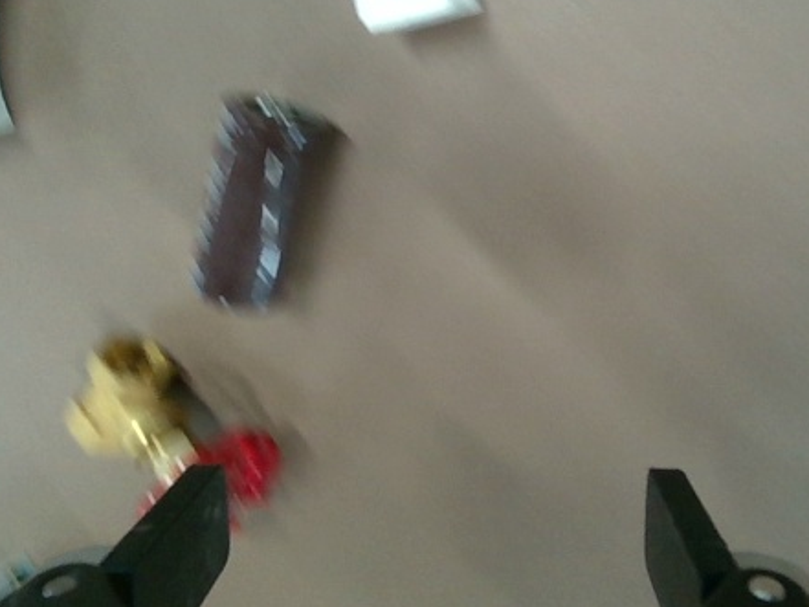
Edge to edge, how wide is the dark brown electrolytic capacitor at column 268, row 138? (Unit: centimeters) Just about 2.6 cm.
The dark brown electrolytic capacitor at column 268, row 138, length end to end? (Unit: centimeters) Best guess, 6.4 cm.
